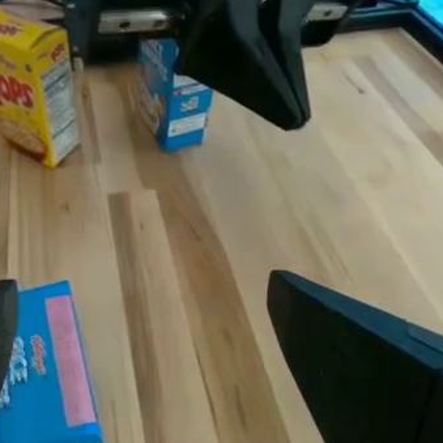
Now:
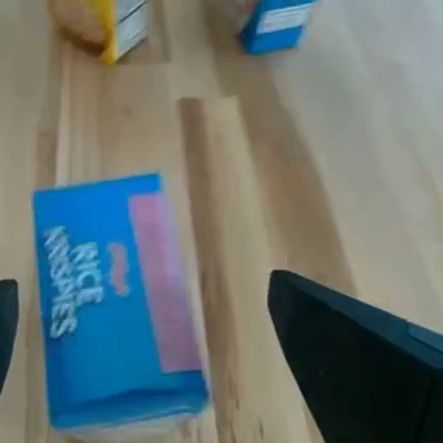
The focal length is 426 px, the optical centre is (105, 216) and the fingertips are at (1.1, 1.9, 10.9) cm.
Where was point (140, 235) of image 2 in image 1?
[53, 328]
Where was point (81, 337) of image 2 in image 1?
[12, 408]
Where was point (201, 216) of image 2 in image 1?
[131, 290]
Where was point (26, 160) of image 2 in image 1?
out of view
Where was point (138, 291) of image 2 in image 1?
[52, 370]
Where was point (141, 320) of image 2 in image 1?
[54, 392]
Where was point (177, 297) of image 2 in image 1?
[78, 374]
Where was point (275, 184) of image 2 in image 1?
[189, 260]
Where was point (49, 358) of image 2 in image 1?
out of view
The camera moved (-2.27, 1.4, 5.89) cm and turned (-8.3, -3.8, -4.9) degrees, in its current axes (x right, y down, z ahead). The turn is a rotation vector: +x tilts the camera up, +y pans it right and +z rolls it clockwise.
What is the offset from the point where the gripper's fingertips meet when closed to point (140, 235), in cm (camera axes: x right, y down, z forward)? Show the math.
In image 1: (53, 328)
Lens distortion: small
Corrected for the turn = (53, 328) rotated by (8.3, 3.8, 4.9) degrees = (76, 260)
Disparity in x = 76 − 140 = -64 px
Pixels from centre = 76 − 105 = -29 px
Depth = (focal length × move right − pixels from centre × move ahead) / disparity = (426 × (-2.27) − (-29) × 5.89) / (-64) = (-967.02 − (-170.81)) / (-64) = -796.21 / (-64) = 12.4 cm
Right of the camera = (x − centre x) × depth / focal length = (140 − 105) × 12.4 / 426 = 1.0 cm
Down from the camera = (y − centre y) × depth / focal length = (235 − 216) × 12.4 / 426 = 0.6 cm
From the fingertips = (right, down, depth) − fingertips = (1.0, 0.6, 12.4) − (1.1, 1.9, 10.9) = (-0.1, -1.3, 1.5) cm
Between the fingers? no
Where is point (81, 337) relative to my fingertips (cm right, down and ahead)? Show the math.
In image 1: (12, 408)
Lens distortion: small
Corrected for the turn = (12, 408) rotated by (8.3, 3.8, 4.9) degrees = (33, 329)
Disparity in x = 33 − 81 = -48 px
Pixels from centre = 33 − 105 = -72 px
Depth = (focal length × move right − pixels from centre × move ahead) / disparity = (426 × (-2.27) − (-72) × 5.89) / (-48) = (-967.02 − (-424.08)) / (-48) = -542.94 / (-48) = 11.3 cm
Right of the camera = (x − centre x) × depth / focal length = (81 − 105) × 11.3 / 426 = -0.6 cm
Down from the camera = (y − centre y) × depth / focal length = (337 − 216) × 11.3 / 426 = 3.2 cm
From the fingertips = (right, down, depth) − fingertips = (-0.6, 3.2, 11.3) − (1.1, 1.9, 10.9) = (-1.7, 1.3, 0.4) cm
Between the fingers? maybe
